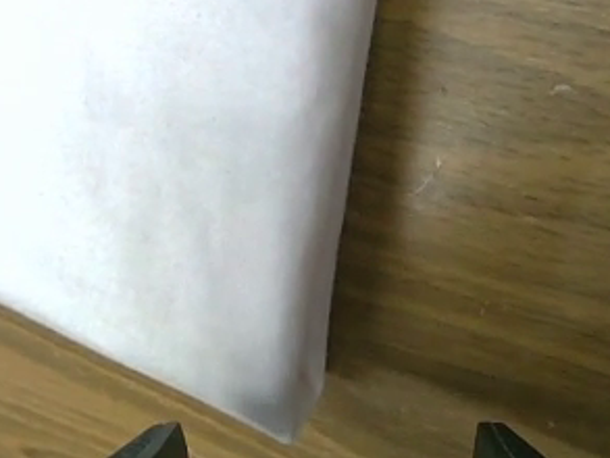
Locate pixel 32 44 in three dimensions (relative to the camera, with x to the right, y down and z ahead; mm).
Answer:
(-50, -33, 160)

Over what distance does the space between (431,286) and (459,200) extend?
0.059 ft

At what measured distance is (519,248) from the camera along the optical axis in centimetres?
14.1

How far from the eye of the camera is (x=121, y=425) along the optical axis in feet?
0.703

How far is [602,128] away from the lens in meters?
0.127

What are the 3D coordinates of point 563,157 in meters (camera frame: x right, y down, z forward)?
(0.042, -0.011, 0.132)

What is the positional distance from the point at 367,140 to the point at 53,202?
0.216 feet

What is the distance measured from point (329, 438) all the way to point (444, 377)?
3.5 centimetres

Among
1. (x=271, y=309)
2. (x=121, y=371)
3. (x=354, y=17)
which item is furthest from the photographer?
(x=121, y=371)

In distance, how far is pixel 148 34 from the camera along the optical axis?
146 millimetres

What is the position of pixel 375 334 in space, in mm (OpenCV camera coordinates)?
(14, 21, 162)

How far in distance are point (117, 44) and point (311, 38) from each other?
38 mm

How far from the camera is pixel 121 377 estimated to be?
0.684 ft

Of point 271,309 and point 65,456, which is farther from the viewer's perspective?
point 65,456

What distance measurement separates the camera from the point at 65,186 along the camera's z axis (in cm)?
16.6

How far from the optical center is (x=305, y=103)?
13.5cm

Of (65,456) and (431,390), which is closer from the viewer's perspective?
(431,390)

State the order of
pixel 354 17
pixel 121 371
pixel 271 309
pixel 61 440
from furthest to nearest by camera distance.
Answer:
pixel 61 440 → pixel 121 371 → pixel 271 309 → pixel 354 17

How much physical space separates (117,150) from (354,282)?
0.051 m

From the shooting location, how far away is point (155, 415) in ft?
0.675

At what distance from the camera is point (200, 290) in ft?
0.518

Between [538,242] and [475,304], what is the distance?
0.018m

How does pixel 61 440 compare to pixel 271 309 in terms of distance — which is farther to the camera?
pixel 61 440
